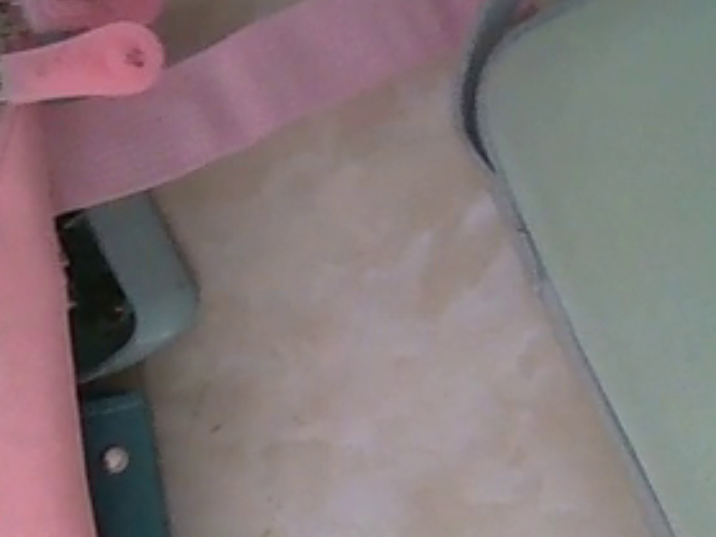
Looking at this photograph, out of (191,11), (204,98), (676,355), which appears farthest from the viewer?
(191,11)

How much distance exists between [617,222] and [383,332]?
0.250ft

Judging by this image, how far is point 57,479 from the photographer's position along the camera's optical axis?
20.3 cm

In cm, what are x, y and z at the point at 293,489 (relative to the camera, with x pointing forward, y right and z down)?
(26.2, -1.7, 5.8)

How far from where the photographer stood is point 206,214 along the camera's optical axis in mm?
269

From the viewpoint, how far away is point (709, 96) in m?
0.19

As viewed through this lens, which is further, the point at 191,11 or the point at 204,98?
the point at 191,11

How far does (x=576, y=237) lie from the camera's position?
204 millimetres

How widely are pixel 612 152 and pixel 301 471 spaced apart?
0.12m

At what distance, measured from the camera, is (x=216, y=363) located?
269mm

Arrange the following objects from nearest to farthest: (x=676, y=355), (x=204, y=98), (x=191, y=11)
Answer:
(x=676, y=355)
(x=204, y=98)
(x=191, y=11)

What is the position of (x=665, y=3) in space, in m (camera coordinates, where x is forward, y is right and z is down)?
(0.196, 0.059, -0.051)

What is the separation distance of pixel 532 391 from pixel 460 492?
0.103ft

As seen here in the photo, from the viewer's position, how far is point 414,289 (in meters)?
0.25

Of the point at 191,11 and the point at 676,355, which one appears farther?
the point at 191,11

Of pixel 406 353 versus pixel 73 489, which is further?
pixel 406 353

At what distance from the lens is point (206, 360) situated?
0.883 feet

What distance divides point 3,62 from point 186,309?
0.08 meters

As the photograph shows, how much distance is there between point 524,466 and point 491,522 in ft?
0.06

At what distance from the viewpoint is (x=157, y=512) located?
0.853 ft

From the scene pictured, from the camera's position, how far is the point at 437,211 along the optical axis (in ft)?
0.82

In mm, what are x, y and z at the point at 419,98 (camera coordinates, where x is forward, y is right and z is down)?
(253, 15, -41)

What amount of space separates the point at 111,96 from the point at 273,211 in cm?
6.7
